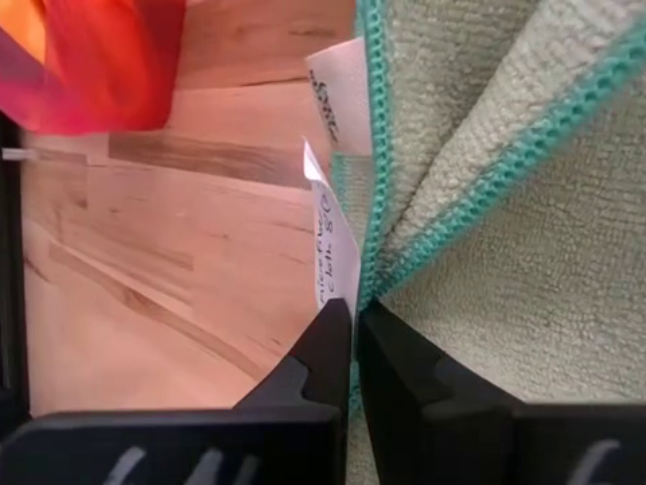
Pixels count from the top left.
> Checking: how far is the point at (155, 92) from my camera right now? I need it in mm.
238 millimetres
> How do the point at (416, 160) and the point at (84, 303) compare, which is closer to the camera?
The point at (416, 160)
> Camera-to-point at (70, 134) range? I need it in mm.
218 millimetres
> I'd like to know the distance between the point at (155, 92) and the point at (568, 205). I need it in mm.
211 millimetres
